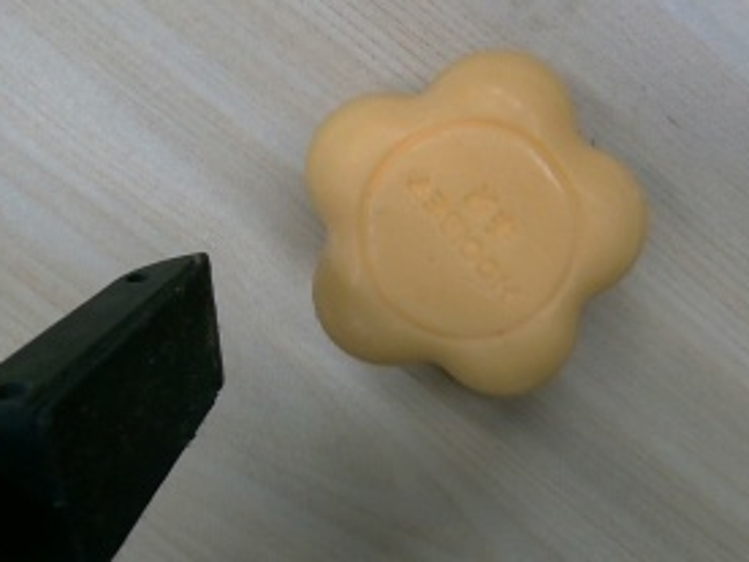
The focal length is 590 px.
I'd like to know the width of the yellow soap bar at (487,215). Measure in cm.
~5.8 centimeters

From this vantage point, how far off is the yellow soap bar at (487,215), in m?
~0.103 meters

